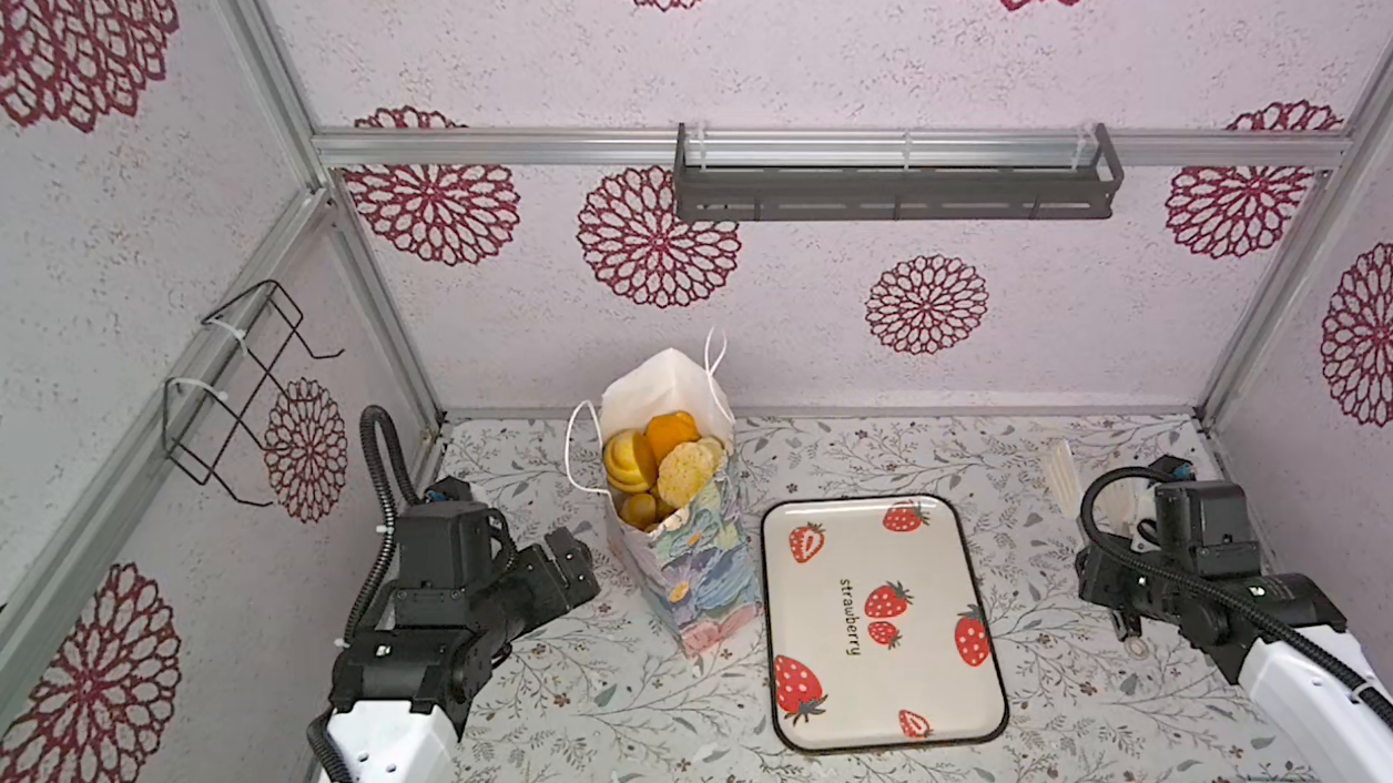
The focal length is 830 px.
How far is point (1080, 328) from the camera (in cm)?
118.1
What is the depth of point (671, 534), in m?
0.790
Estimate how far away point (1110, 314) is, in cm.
116.6
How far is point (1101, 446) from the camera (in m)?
1.211
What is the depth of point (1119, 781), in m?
0.894
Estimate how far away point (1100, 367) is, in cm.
124.1
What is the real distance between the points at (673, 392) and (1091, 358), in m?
0.641
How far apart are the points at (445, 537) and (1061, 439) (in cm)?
91.8
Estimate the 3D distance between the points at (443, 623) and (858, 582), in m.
0.584
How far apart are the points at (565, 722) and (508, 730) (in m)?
0.063
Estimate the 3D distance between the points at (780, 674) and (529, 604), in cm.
36.4
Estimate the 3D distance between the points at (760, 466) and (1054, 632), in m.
0.456
